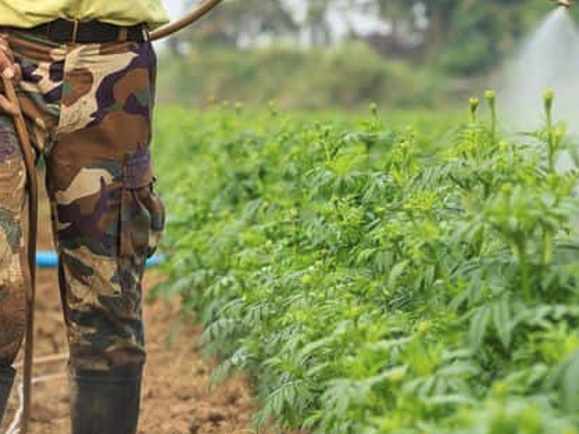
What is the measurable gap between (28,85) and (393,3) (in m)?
31.8

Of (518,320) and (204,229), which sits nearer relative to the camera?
(518,320)

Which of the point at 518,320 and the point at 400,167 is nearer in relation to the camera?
the point at 518,320

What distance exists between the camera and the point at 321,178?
16.2 feet

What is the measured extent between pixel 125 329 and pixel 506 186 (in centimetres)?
165

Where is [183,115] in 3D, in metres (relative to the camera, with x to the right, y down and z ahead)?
(-0.81, -0.78, 12.83)

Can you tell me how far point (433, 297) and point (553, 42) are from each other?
110 centimetres

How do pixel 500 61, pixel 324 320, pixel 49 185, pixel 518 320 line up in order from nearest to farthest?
1. pixel 518 320
2. pixel 324 320
3. pixel 49 185
4. pixel 500 61

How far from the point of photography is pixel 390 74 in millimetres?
31106

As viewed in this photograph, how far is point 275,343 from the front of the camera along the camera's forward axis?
4.39 metres

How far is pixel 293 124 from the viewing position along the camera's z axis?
25.1 feet

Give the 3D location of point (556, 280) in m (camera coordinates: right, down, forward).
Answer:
(0.52, 0.13, 3.22)

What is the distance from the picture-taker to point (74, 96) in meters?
4.46

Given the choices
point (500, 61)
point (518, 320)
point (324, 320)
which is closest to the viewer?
point (518, 320)

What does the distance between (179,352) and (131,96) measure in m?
2.87

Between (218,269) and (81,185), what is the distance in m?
1.61

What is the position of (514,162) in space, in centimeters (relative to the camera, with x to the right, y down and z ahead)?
(48, -12, 352)

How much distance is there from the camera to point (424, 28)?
118 ft

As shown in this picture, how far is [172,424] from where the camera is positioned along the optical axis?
5.85 meters

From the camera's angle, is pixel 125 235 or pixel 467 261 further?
pixel 125 235

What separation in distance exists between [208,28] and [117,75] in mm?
33500

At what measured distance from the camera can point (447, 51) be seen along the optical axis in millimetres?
33161

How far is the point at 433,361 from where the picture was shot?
3.12 m
